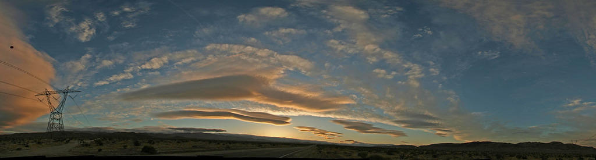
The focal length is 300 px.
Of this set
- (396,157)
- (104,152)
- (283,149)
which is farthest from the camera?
(283,149)

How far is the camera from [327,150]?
63094 millimetres

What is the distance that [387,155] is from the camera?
4741cm

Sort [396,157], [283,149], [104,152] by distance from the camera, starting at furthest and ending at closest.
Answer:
[283,149] → [396,157] → [104,152]

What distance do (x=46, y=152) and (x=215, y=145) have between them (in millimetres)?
38952

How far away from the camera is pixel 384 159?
27906mm

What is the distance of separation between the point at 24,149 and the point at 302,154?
131 ft

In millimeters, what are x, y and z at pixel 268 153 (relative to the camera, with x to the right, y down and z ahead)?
(-4175, 10416, 42656)

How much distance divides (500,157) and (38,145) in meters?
87.0

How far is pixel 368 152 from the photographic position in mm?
60469

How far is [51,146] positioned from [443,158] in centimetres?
6993

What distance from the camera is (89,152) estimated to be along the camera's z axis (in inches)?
1515

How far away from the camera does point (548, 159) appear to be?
64188 mm

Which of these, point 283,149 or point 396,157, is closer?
point 396,157

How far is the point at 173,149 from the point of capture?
1875 inches

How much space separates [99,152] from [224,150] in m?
19.0

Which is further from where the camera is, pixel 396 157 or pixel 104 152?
pixel 396 157

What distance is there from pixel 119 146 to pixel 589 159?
3319 inches

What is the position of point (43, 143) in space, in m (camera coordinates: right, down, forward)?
(-56.44, 14.06, 66.56)

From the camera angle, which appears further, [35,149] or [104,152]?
[35,149]

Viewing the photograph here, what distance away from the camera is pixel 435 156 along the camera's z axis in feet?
188

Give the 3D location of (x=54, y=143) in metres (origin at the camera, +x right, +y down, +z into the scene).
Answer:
(-54.09, 14.09, 66.69)

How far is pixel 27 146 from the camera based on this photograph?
4956 cm
